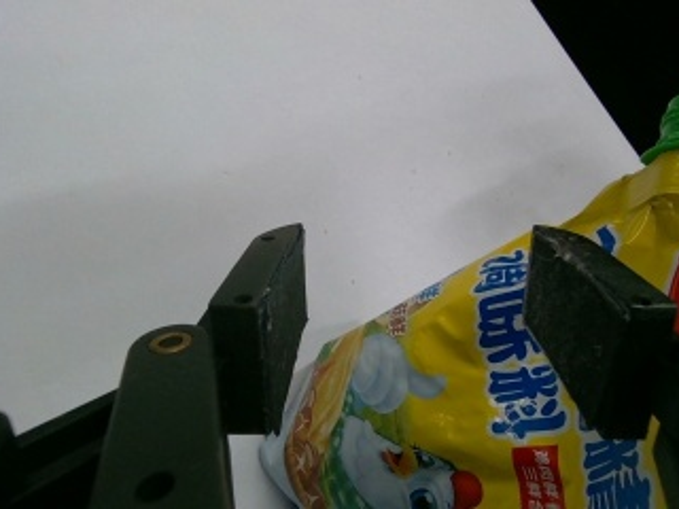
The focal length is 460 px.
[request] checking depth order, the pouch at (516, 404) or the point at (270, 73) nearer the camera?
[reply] the pouch at (516, 404)
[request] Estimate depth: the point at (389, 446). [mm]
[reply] 146 mm
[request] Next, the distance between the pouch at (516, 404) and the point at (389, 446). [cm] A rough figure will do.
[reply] 4 cm
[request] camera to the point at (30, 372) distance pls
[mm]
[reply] 175 mm
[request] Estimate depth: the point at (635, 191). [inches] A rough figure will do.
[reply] 5 in
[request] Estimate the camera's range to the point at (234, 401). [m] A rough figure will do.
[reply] 0.08 m
